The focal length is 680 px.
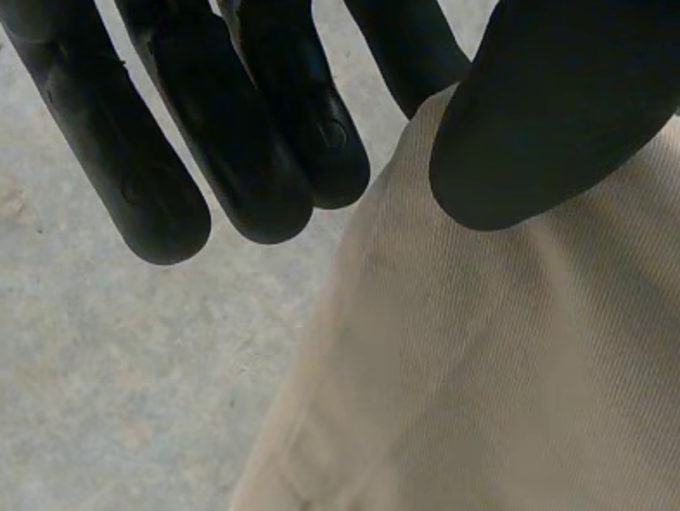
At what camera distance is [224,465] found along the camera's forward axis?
0.762m

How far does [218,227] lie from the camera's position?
0.754 metres

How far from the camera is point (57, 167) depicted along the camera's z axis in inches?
27.71

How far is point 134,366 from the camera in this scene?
73.3 cm

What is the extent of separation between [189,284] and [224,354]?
3.41 inches

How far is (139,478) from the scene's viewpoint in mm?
738

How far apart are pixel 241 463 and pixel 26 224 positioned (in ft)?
1.137

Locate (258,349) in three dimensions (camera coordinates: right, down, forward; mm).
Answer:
(-92, 106, 771)

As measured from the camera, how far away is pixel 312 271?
787 millimetres

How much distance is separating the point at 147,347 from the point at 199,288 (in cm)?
8.4

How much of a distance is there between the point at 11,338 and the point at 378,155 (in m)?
0.447

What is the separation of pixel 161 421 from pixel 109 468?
7.2 centimetres

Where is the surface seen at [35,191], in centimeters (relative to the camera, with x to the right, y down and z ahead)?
(-31.3, -6.6, 69.9)

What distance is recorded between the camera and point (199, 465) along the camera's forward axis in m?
0.755

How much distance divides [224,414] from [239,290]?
141mm

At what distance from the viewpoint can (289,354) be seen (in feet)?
2.564

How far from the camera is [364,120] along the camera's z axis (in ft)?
2.619

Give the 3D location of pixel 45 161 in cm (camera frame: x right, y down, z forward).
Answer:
(-30.3, -9.7, 70.0)
